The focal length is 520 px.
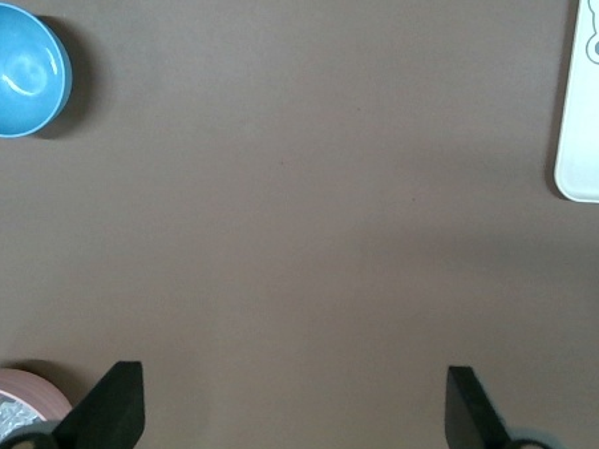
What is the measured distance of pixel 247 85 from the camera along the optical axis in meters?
0.573

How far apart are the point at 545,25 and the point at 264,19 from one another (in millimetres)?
307

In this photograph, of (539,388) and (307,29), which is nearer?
(307,29)

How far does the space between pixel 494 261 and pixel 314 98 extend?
11.28 inches

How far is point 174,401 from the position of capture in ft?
2.213

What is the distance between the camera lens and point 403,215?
59.8cm

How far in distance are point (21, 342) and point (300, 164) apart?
1.364 ft

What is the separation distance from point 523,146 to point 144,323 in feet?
1.641

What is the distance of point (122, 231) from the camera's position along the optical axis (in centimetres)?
62.4

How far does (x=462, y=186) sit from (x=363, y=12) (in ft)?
0.741

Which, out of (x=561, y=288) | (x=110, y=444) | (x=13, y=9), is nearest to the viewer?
(x=110, y=444)

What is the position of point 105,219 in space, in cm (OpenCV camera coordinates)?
(-22.8, -0.6, 62.1)

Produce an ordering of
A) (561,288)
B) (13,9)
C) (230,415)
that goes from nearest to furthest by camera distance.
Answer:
(13,9), (561,288), (230,415)

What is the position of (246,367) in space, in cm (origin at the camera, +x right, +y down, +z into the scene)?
(-6.5, 17.8, 65.7)

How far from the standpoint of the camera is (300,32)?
0.555m

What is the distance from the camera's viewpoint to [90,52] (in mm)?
575

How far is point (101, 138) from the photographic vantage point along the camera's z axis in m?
0.598

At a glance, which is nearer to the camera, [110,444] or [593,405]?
[110,444]

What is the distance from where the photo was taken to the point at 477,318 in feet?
2.046

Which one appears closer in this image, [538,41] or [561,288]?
[538,41]

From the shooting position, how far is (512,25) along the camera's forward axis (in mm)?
539

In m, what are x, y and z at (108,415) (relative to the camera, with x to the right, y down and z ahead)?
(-0.047, 0.047, 0.132)

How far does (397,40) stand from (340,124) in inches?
4.36
